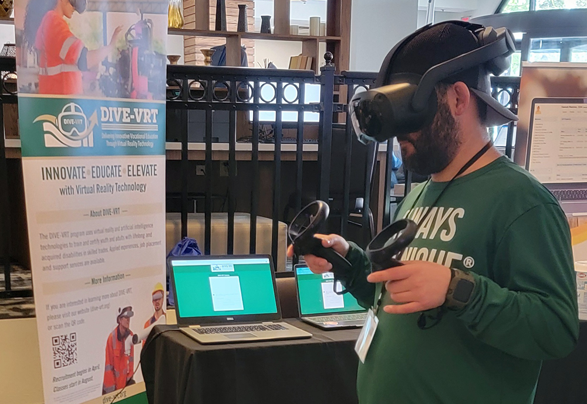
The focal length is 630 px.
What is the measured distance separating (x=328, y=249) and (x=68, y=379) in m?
1.26

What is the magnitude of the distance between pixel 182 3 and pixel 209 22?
17.0 inches

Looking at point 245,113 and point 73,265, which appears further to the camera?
point 245,113

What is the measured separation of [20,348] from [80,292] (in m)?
0.86

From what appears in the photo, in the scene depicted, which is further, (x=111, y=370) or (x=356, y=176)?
(x=356, y=176)

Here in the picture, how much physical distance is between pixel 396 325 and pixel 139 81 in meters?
1.41

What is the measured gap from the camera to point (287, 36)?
617 centimetres

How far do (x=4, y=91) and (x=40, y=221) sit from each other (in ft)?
2.97

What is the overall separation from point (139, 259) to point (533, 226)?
157 cm

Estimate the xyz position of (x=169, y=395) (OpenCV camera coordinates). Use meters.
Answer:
(-0.41, 0.64, 2.09)

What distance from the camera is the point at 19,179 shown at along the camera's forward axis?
3.78 m

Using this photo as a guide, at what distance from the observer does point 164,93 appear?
2.32 meters

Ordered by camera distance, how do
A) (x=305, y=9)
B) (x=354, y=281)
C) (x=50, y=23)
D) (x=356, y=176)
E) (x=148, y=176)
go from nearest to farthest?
(x=354, y=281) < (x=50, y=23) < (x=148, y=176) < (x=356, y=176) < (x=305, y=9)

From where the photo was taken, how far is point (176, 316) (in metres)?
2.22

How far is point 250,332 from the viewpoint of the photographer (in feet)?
6.98

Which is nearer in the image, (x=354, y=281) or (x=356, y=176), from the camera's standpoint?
(x=354, y=281)

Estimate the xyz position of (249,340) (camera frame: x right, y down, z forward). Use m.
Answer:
(-0.14, 0.45, 2.03)

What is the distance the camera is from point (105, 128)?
2.12 meters

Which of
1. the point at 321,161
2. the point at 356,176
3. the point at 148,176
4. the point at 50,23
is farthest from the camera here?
the point at 356,176

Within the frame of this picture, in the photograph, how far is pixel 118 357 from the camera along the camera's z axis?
2.21 metres

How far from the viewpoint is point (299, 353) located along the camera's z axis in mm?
2029

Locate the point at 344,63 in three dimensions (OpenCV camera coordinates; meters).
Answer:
(0.52, -1.43, 6.48)

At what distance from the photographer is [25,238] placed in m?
3.69
